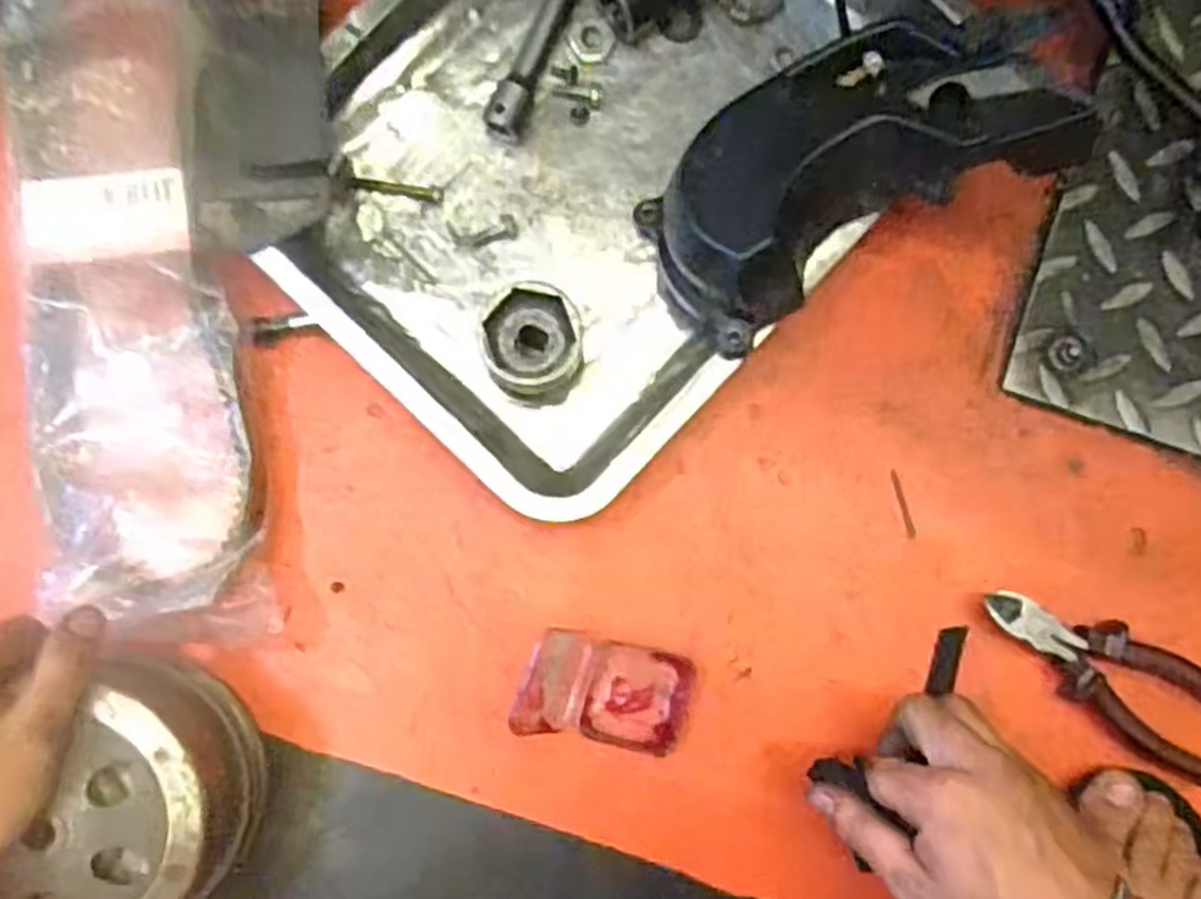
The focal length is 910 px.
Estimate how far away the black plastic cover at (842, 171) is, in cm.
43.0
